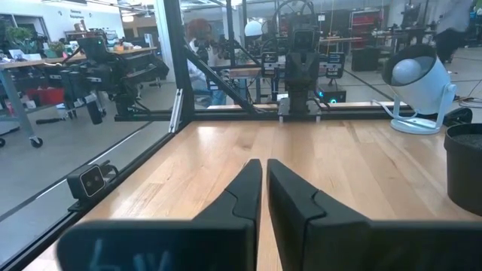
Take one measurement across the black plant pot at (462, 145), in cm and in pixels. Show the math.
Actual span ≈ 12.5 cm
Edges: (463, 124), (463, 208)
Span in the image = 208 - 124 = 84 px
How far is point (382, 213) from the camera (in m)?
0.34
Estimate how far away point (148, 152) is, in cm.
58.5
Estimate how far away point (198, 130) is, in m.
0.73
